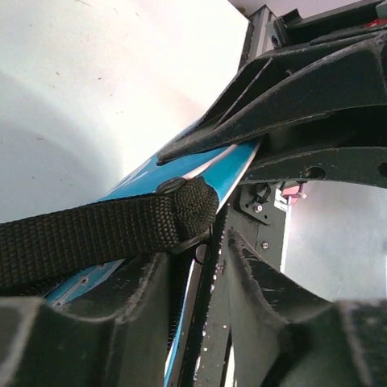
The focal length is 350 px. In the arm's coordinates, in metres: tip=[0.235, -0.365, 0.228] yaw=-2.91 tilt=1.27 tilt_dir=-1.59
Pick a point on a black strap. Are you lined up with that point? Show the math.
Black strap: pixel (61, 243)
Going straight down, the gripper lands at: (49, 271)
Error right in the picture ≈ -0.059 m, after correcting for the viewing angle (in raw pixels, the point is right of the landing spot)
Error up in the picture ≈ -0.010 m, after correcting for the viewing angle (in raw pixels, the point is above the landing spot)
Picture right, in the arm's axes = (cos(yaw), sin(yaw)) = (cos(-2.91), sin(-2.91)) = (-0.973, -0.230)
Picture up, in the arm's axes = (-sin(yaw), cos(yaw)) = (0.230, -0.973)
Move = error right × picture right + error up × picture up = -0.059 × (-0.973, -0.230) + (-0.010) × (0.230, -0.973) = (0.055, 0.023) m
Goal = tip + move = (0.235, -0.365) + (0.055, 0.023) = (0.290, -0.342) m
Distance to move = √(0.055² + 0.023²) = 0.060 m
Lined up (within 0.02 m)? 0.060 ≥ 0.02, so no
